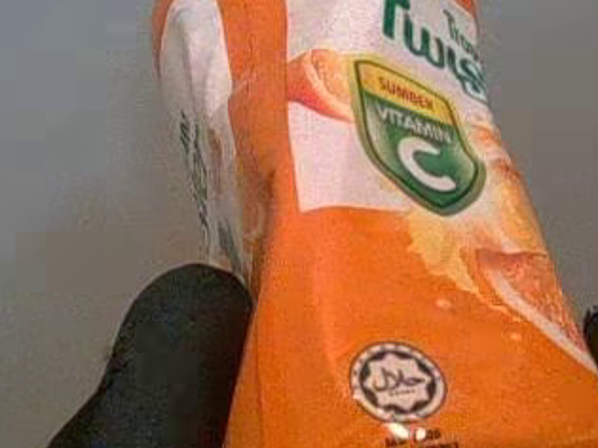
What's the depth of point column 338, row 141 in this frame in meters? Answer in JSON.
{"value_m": 0.090}
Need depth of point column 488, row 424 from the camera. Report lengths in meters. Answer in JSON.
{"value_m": 0.068}
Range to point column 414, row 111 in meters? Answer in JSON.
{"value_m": 0.097}
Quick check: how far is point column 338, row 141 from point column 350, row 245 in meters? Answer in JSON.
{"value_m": 0.016}
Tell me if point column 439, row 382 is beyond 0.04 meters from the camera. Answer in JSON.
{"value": true}
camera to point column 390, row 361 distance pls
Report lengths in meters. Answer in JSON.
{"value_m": 0.071}
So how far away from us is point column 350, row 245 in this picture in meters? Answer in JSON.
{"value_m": 0.080}
